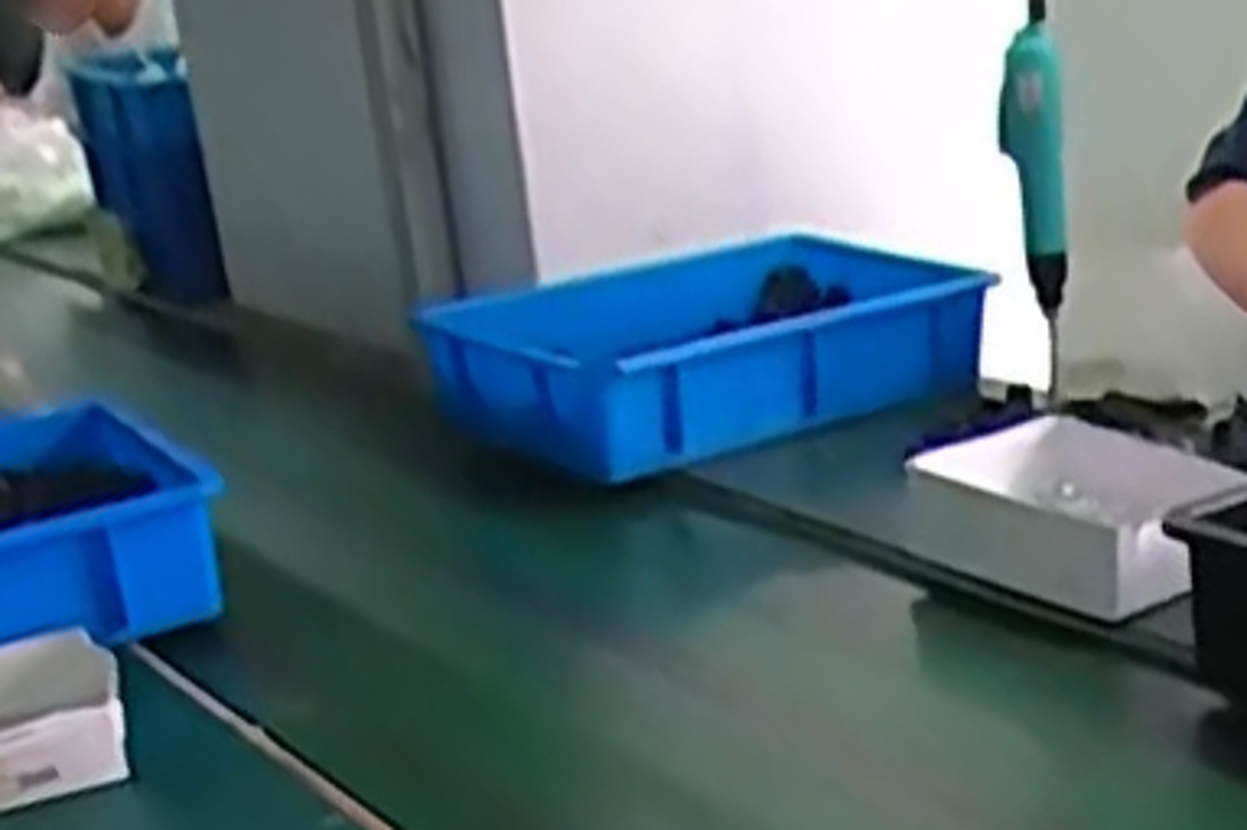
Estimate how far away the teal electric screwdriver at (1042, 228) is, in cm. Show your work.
Opposite edges: (1032, 18), (1049, 387)
Actual size parallel to the image plane: about 27.5 cm
Size in pixels = sqrt((1049 - 1032)^2 + (387 - 18)^2) = 369 px
Focal length: about 1850 px
Depth = focal length * actual size / size in pixels = 1850 * 27.5 / 369 = 137.9 cm
